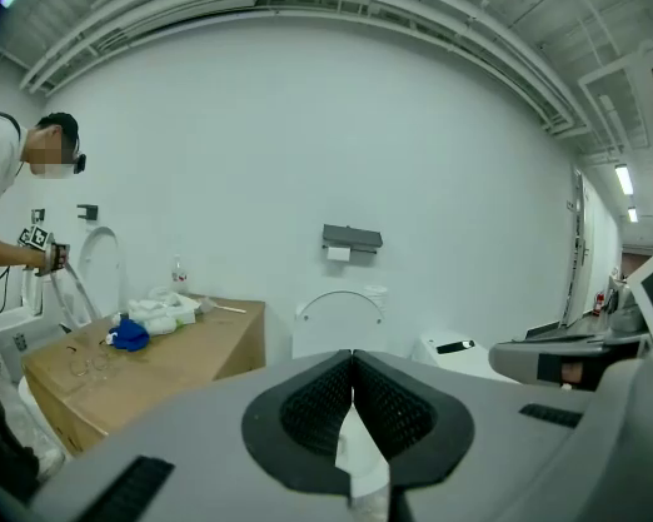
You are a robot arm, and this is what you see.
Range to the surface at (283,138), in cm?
About 85.7cm
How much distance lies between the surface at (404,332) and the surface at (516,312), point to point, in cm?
About 112.6cm
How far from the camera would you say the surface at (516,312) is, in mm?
About 1122mm
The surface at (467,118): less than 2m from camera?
Yes
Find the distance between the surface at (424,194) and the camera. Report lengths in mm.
About 944mm
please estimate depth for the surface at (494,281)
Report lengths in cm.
About 105.8cm
